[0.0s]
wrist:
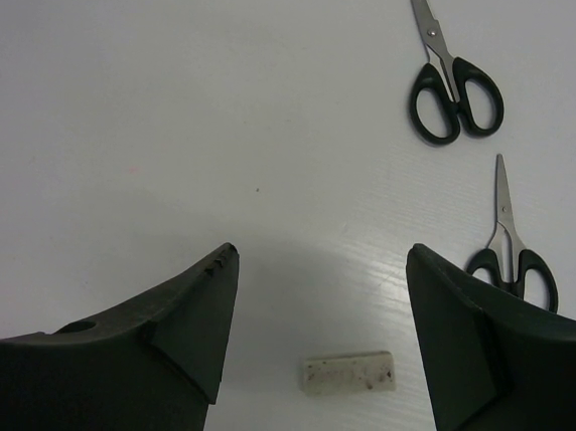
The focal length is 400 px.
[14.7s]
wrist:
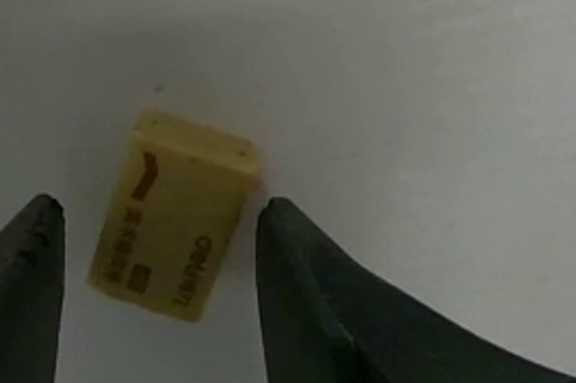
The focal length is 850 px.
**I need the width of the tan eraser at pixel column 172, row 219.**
0.022 m

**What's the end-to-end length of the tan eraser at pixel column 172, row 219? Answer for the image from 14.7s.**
0.035 m

